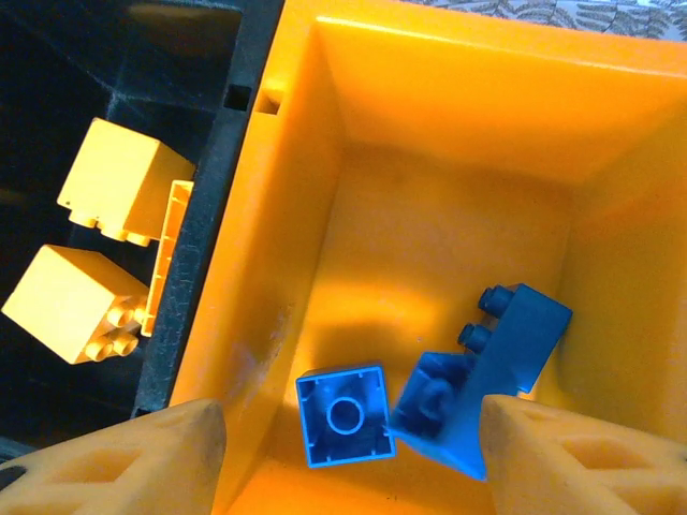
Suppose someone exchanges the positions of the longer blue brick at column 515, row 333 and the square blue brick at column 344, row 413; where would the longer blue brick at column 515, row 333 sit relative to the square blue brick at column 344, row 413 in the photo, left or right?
left
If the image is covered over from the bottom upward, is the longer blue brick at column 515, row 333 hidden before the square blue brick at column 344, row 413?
no
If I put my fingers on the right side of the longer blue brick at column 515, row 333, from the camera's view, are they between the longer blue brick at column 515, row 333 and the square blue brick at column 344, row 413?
no
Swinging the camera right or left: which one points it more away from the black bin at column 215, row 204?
right
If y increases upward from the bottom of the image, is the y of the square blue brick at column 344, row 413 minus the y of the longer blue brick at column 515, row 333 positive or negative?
negative
